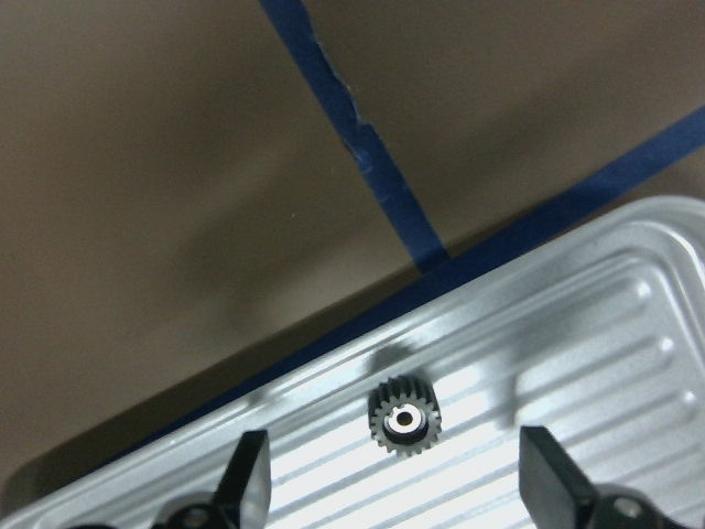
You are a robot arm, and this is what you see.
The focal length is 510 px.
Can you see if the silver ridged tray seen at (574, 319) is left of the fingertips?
No
